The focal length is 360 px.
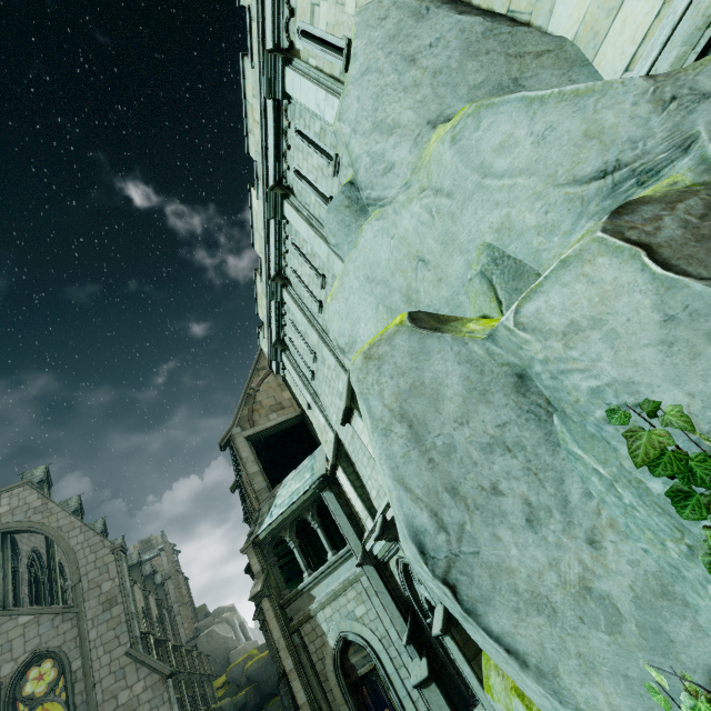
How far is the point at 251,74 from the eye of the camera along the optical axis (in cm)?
984

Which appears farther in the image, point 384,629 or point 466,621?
point 384,629

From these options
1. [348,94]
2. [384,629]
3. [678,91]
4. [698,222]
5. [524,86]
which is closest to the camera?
[698,222]

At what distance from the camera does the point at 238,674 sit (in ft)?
143

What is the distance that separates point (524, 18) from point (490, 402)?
4.22 m

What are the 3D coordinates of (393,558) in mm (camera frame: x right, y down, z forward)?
(1226, 6483, 11367)

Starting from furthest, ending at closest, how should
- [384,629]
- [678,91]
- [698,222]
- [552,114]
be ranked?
[384,629] > [552,114] > [678,91] > [698,222]

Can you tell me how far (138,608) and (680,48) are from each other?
49.9m

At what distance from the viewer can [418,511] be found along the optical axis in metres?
2.70

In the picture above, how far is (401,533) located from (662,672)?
1.58 metres

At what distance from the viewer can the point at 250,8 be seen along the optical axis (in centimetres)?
877

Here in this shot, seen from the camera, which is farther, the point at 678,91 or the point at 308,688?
the point at 308,688

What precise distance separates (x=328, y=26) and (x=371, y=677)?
17.6 meters

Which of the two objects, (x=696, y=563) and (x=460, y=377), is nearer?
(x=696, y=563)

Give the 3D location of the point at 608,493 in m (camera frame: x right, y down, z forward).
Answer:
(1.48, 0.81, 2.09)

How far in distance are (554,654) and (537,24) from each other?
5538 mm

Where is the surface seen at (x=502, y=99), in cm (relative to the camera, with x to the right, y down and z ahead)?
(129, -224, 311)

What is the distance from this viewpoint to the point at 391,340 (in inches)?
120

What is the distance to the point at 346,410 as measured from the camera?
956 centimetres

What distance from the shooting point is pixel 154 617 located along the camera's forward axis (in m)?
43.0

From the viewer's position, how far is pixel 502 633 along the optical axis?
234 cm

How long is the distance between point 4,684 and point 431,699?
18.2m

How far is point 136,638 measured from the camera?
54.6ft
